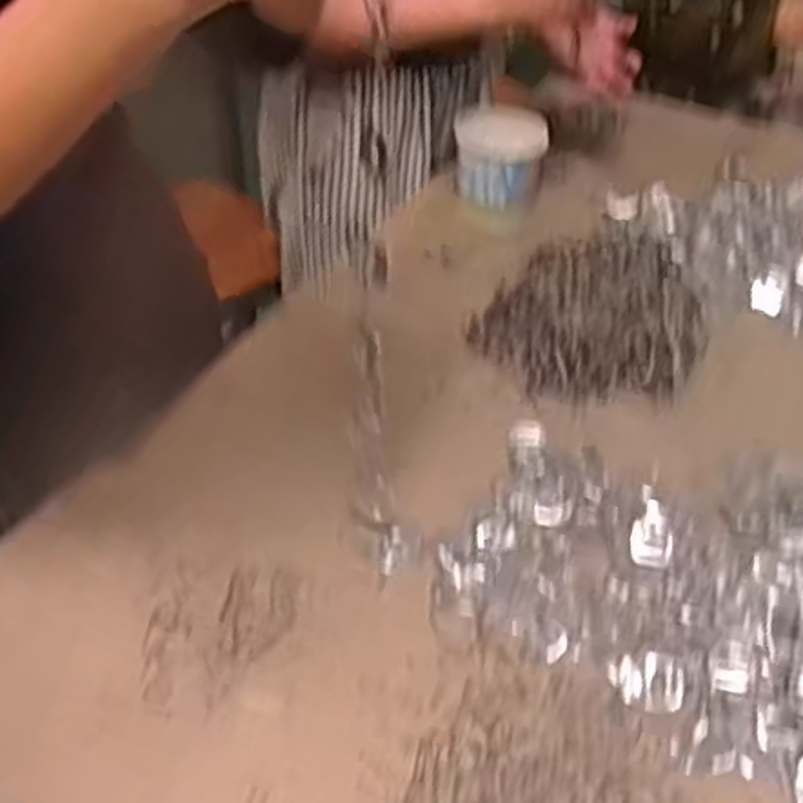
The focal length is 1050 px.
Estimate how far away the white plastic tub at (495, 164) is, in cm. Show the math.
Edges: (501, 105), (501, 211)
Actual span ≈ 10.8 cm
Apparent span = 211 − 105 = 106 px
Distance = focal length × actual span ÷ apparent span = 1050 × 10.8 ÷ 106 = 107.0 cm
